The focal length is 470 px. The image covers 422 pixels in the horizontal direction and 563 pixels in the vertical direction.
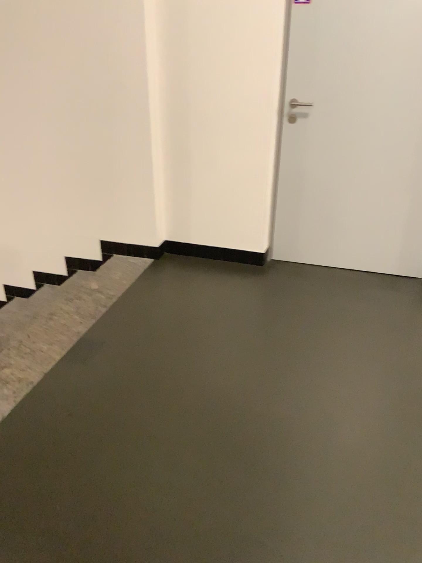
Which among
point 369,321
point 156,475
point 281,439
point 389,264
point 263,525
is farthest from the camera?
point 389,264

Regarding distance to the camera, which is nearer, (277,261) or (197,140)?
(197,140)

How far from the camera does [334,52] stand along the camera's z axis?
257 cm

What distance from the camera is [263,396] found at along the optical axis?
2.02 m

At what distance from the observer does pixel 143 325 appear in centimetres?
249

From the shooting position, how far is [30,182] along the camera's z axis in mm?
3236

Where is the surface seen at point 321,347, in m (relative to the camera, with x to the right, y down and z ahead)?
(0.55, 0.36, 2.33)

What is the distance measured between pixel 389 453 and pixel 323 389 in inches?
15.3

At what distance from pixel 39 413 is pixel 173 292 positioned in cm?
112

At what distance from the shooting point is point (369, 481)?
1.63 metres

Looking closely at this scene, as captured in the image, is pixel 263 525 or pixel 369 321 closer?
pixel 263 525

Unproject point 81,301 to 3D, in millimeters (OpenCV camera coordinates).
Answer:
(-743, 150, 2707)

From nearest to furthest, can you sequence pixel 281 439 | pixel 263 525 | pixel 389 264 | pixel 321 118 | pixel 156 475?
pixel 263 525 < pixel 156 475 < pixel 281 439 < pixel 321 118 < pixel 389 264

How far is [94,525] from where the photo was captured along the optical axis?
1.48m

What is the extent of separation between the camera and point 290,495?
5.19 ft

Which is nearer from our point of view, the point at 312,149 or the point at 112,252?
the point at 312,149

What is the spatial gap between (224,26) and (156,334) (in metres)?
1.71

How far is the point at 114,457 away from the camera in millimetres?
1709

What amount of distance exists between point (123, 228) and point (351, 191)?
1.51m

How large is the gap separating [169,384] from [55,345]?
0.64m

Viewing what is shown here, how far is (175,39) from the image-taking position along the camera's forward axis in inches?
105

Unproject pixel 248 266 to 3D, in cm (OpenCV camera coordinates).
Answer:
(26, -6, 313)

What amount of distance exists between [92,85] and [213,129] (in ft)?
2.52
